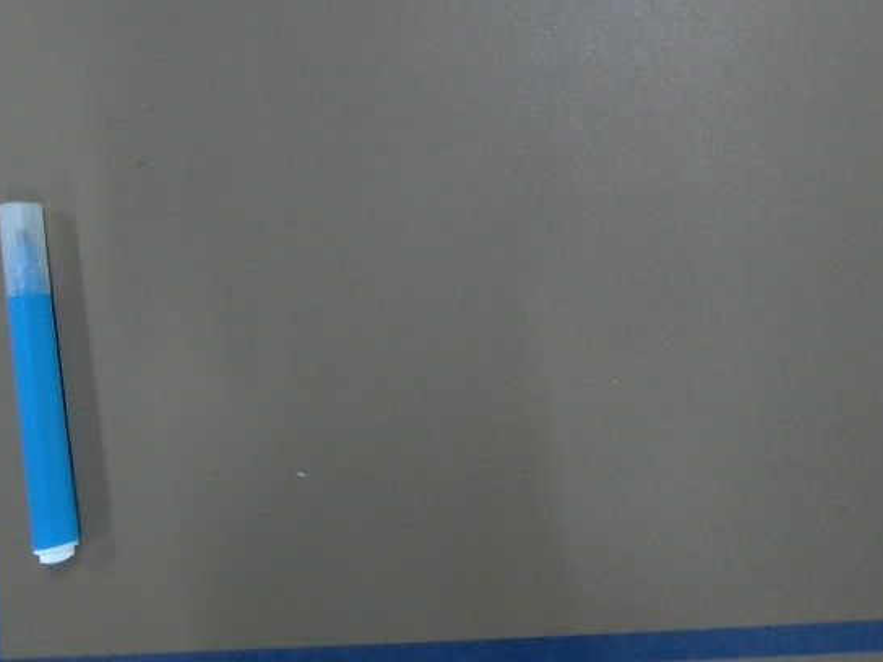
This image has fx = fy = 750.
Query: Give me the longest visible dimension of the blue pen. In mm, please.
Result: 133
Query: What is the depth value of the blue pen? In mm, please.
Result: 282
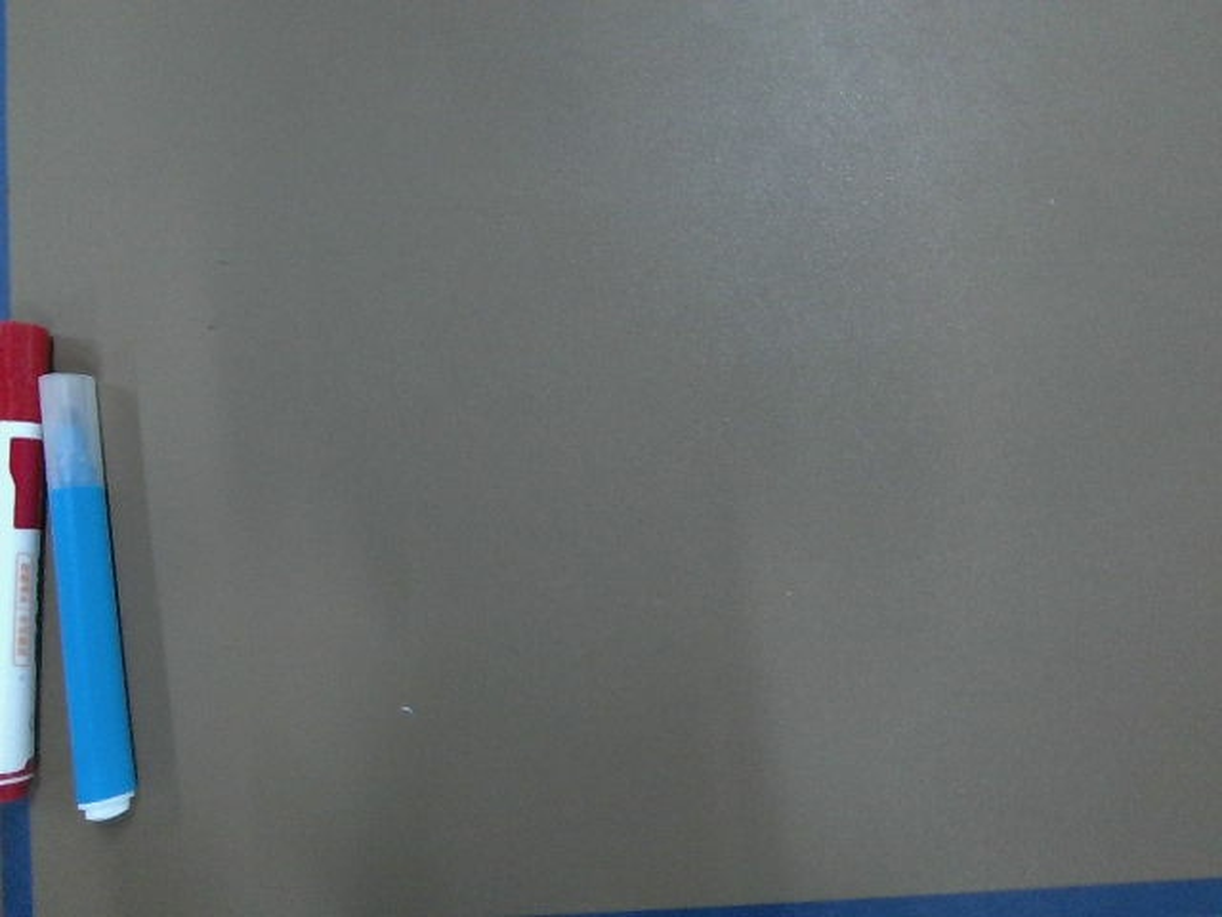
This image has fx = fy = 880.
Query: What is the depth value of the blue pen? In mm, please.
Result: 259
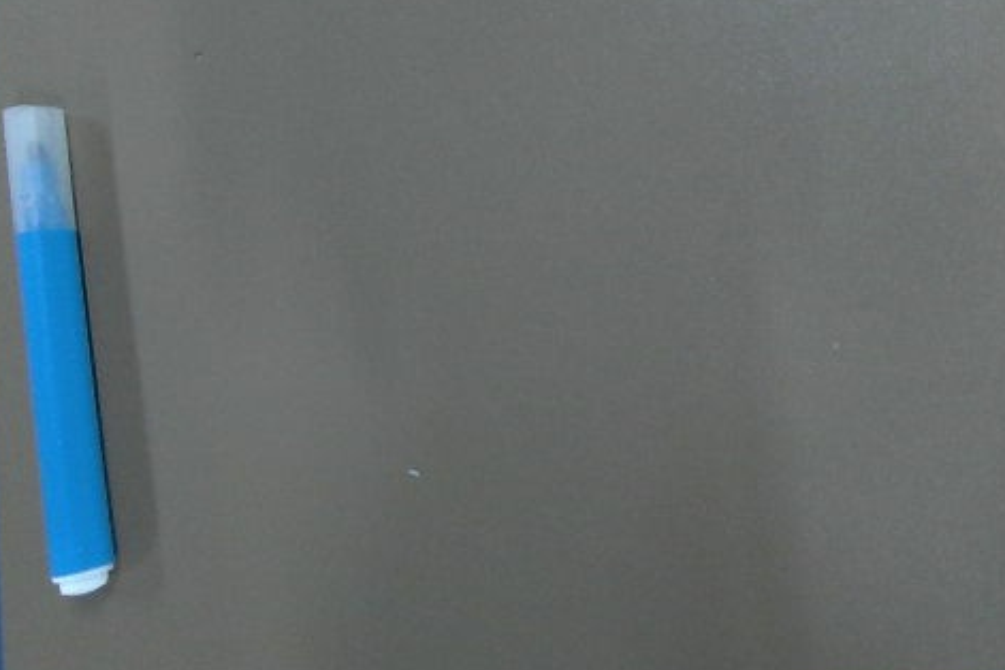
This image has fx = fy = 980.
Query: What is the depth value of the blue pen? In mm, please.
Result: 273
